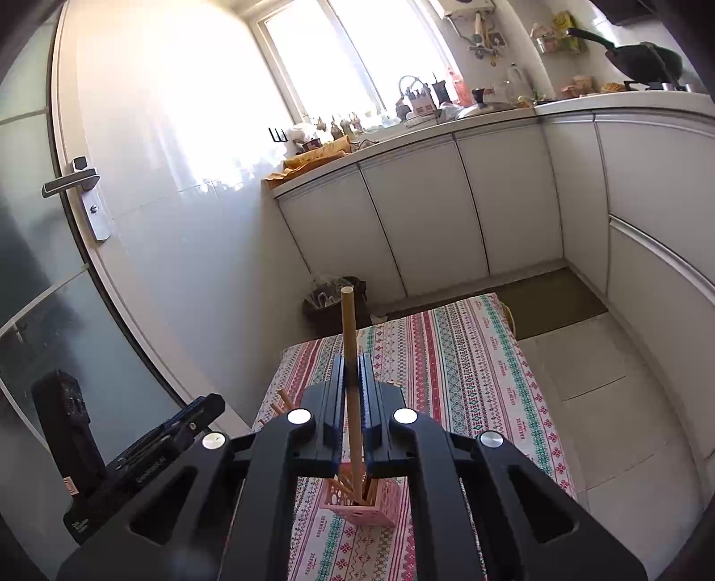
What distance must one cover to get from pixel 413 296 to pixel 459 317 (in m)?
0.636

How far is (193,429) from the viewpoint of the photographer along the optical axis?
0.544ft

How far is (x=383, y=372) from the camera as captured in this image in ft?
1.925

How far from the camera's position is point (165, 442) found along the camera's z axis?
126 millimetres

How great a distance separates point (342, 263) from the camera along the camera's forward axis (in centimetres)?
124.7

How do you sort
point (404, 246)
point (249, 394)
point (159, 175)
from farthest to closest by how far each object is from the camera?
point (404, 246), point (249, 394), point (159, 175)

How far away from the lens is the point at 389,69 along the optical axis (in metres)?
1.262

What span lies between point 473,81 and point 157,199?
163.7 cm

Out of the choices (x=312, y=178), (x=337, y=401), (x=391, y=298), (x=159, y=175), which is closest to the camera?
(x=337, y=401)

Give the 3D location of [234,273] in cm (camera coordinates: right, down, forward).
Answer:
(-37.6, -7.0, 82.2)

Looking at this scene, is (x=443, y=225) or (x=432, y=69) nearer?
(x=443, y=225)

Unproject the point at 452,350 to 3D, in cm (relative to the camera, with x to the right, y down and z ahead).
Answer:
(21.5, 11.8, 55.9)

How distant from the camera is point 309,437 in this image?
0.246ft

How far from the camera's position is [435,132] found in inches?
34.79

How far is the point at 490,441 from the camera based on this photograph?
0.066 meters

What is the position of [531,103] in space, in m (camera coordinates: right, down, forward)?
(0.801, -0.865, 0.807)

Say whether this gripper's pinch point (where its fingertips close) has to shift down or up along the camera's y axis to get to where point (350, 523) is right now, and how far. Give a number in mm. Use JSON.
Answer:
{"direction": "down", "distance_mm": 295}

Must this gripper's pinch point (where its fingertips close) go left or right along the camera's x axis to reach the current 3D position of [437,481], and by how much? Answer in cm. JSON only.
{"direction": "right", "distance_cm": 2.0}

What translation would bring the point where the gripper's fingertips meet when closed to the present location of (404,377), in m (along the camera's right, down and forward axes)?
(0.106, 0.134, 0.422)

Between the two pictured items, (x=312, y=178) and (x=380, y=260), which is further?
(x=380, y=260)

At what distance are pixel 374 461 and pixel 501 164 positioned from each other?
115.6 cm

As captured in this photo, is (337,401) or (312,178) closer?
(337,401)

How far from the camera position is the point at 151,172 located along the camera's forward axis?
1.792ft

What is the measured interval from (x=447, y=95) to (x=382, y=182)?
31.56 inches

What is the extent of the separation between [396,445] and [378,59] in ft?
6.279

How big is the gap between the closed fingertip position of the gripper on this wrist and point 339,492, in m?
0.293

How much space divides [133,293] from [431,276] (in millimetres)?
1114
